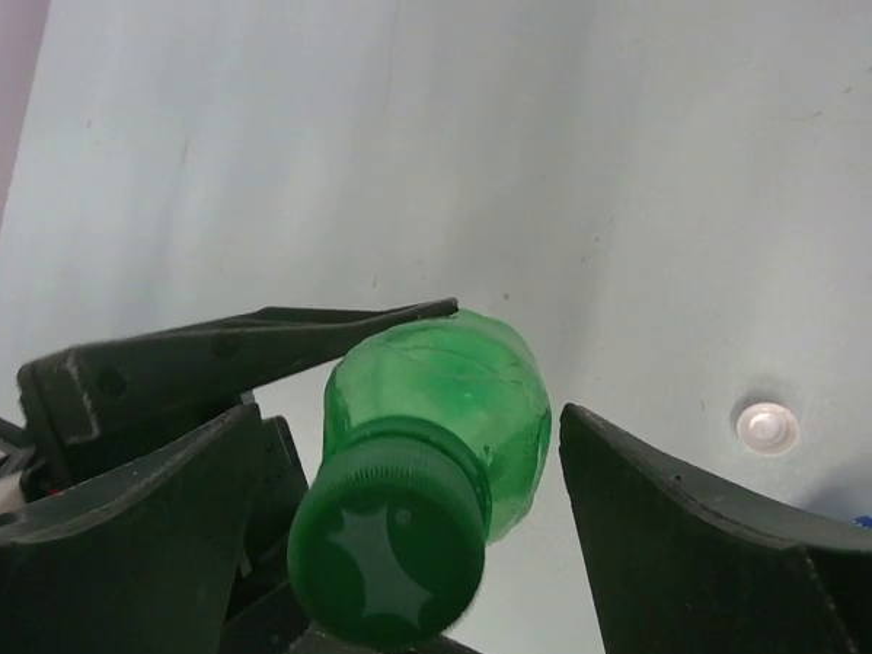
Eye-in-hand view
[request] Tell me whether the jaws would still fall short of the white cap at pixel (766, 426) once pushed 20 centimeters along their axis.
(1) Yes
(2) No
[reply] 2
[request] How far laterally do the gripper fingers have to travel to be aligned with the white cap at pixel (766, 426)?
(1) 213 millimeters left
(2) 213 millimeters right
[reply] 2
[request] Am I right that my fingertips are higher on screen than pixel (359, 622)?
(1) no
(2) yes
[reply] 2
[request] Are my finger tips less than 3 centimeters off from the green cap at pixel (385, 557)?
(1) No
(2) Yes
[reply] 1
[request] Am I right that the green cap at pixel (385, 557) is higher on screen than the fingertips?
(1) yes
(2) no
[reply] 2
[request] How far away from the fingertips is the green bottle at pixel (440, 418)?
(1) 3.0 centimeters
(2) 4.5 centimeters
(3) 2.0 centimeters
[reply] 2
